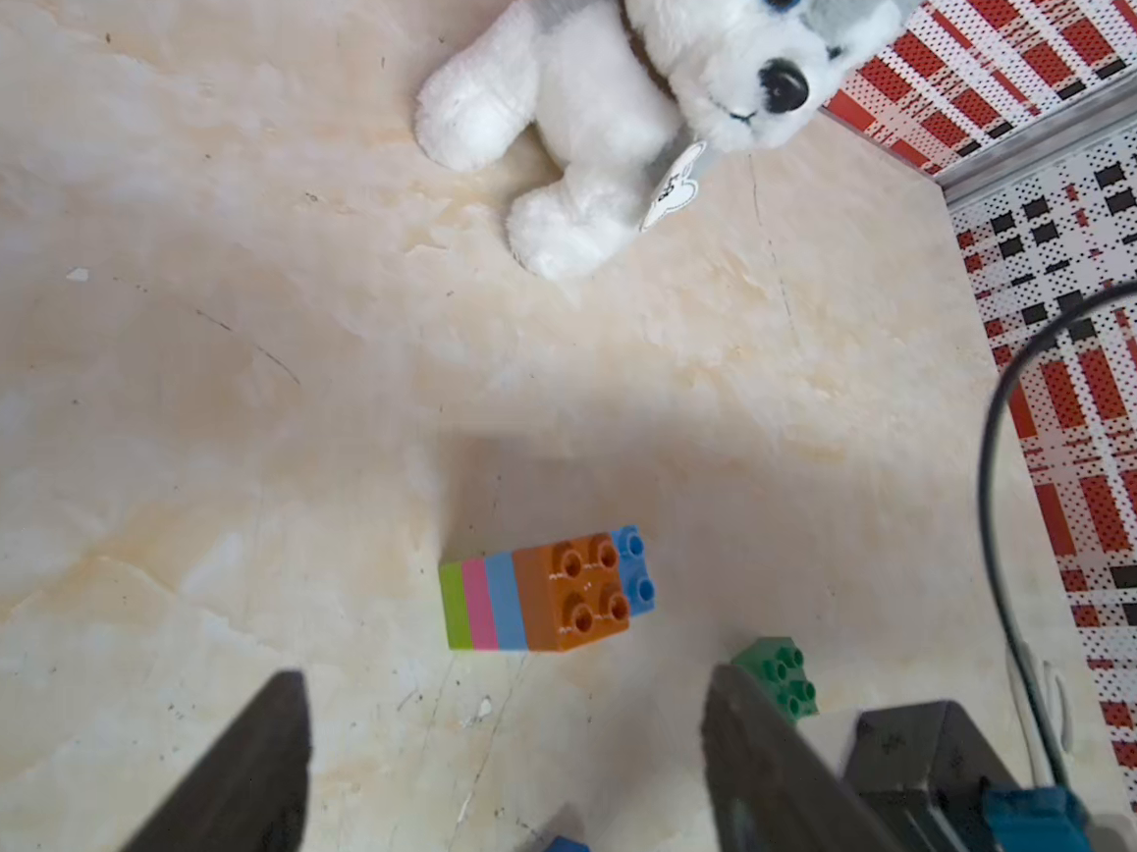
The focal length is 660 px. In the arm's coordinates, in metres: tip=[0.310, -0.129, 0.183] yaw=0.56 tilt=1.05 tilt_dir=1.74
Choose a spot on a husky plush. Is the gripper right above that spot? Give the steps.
Husky plush: at (700, 29)
Where the gripper would land: (224, 688)
Error right in the image ≈ 0.101 m
Error up in the image ≈ 0.208 m
Image right, in the arm's axes = (cos(yaw), sin(yaw)) = (cos(0.56), sin(0.56)) = (0.847, 0.531)
Image up, in the arm's axes = (-sin(yaw), cos(yaw)) = (-0.531, 0.847)
Move = error right · image right + error up · image up = 0.101 · (0.847, 0.531) + 0.208 · (-0.531, 0.847) = (-0.025, 0.230) m
Target = tip + move = (0.310, -0.129) + (-0.025, 0.230) = (0.285, 0.101) m
Length of the move = √((-0.025)² + 0.230²) = 0.231 m
Lined up (within 0.02 m)? 0.231 ≥ 0.02, so no
